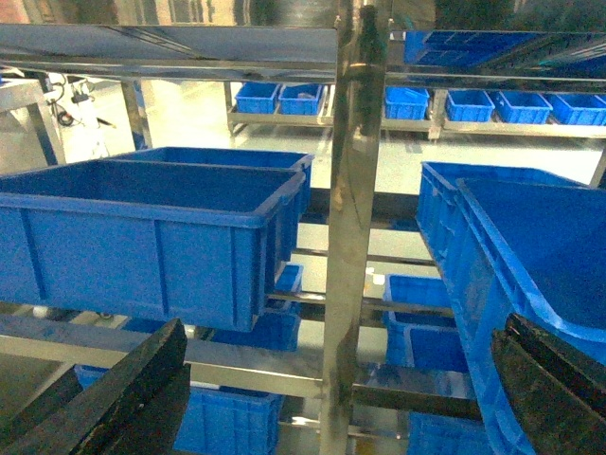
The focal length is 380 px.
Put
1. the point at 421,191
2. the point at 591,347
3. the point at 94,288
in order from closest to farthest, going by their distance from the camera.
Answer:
the point at 591,347 → the point at 94,288 → the point at 421,191

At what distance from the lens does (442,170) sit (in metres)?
1.060

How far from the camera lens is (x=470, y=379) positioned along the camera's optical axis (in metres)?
0.469

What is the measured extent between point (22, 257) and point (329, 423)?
48.4 centimetres

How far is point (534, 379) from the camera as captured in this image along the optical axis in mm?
88

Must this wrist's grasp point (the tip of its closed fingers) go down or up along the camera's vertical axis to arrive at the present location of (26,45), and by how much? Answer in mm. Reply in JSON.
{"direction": "up", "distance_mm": 266}

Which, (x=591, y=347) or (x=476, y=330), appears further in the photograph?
(x=476, y=330)

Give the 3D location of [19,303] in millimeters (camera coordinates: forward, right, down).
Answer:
(572, -440, 98)

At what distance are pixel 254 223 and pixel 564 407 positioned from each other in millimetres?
393

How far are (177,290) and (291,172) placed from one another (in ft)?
1.164

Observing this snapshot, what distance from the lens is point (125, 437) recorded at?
7.2 centimetres

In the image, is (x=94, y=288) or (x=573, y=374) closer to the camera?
(x=573, y=374)

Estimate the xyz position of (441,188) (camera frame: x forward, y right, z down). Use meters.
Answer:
(0.777, 0.261, -0.101)

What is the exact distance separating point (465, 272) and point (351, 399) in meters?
0.235

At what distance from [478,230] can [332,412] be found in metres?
0.298

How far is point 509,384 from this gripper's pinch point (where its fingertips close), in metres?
0.046

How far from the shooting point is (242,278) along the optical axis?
494 millimetres

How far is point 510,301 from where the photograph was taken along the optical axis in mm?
351

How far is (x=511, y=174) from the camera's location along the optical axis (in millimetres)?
1032

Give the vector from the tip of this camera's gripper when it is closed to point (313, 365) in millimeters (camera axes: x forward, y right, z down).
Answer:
(384, -7, 138)

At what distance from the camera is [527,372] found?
90 millimetres

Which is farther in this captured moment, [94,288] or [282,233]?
[282,233]

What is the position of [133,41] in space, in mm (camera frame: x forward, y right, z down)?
(417, -197, -216)

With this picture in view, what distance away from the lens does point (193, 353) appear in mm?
496

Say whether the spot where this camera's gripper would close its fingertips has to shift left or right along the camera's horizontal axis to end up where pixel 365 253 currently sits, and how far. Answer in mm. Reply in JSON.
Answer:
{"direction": "right", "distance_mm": 41}

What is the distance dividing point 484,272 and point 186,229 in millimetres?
363

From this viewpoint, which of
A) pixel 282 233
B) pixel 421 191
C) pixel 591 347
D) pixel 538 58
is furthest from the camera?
pixel 421 191
